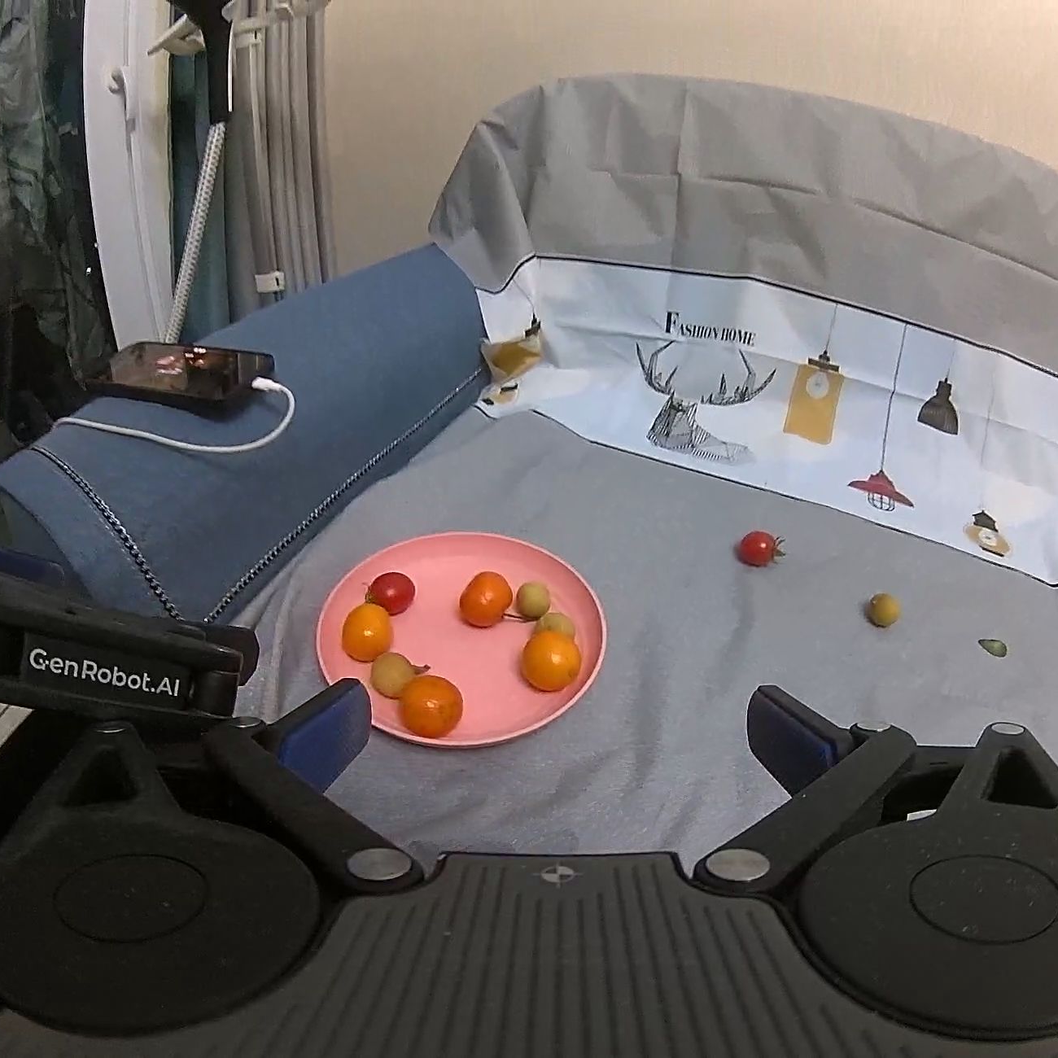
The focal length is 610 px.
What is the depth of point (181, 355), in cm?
40.5
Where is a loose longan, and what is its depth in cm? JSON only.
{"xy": [881, 609], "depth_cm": 45.8}
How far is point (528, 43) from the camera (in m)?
0.72
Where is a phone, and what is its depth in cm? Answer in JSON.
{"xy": [180, 371], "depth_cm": 38.6}
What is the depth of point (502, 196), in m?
0.69
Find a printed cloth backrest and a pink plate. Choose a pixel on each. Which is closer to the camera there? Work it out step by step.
Printed cloth backrest: at (851, 391), depth: about 68.4 cm
Pink plate: at (444, 562), depth: about 47.9 cm
Comparison: 47.9 < 68.4
Answer: pink plate
